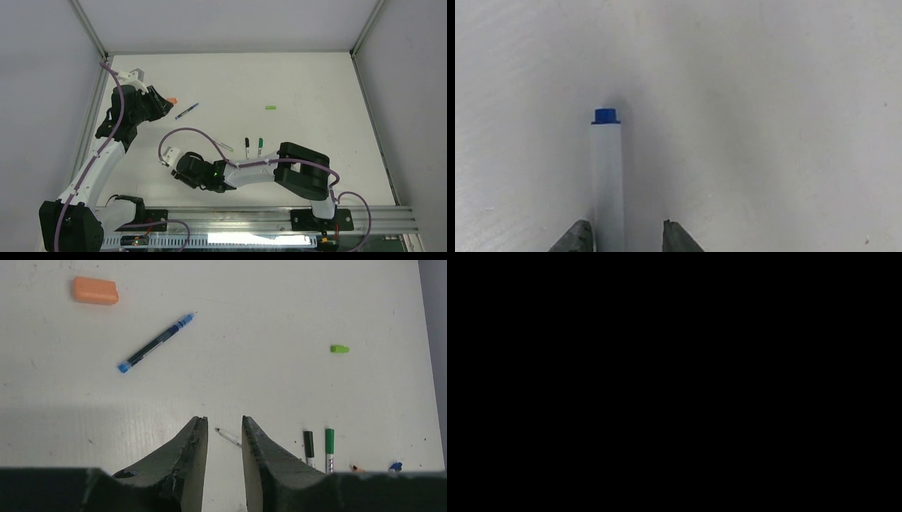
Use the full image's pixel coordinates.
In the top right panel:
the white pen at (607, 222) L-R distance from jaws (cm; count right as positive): -0.7
